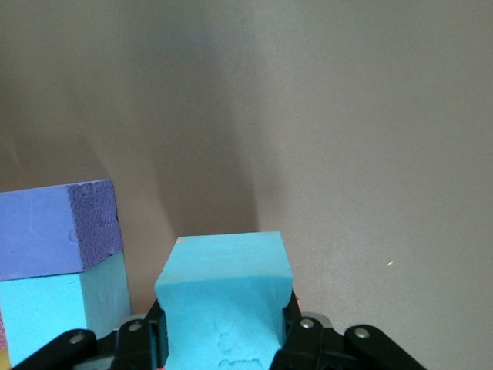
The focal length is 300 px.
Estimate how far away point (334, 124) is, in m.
0.231
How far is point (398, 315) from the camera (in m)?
0.241
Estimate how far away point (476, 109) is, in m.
0.223
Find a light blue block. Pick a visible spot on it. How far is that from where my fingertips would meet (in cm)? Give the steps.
Where the fingertips would meet: at (228, 294), depth ≈ 16.4 cm
Light blue block: at (225, 285), depth ≈ 12.4 cm
Ahead = object depth - fingertip depth = 12.4 - 16.4 = -4.0 cm
Right of the fingertips ≈ 0.1 cm
Down from the fingertips ≈ -1.8 cm
Straight-line distance = √(ahead² + right² + down²) = √((-4.0)² + 0.1² + (-1.8)²) = 4.4 cm
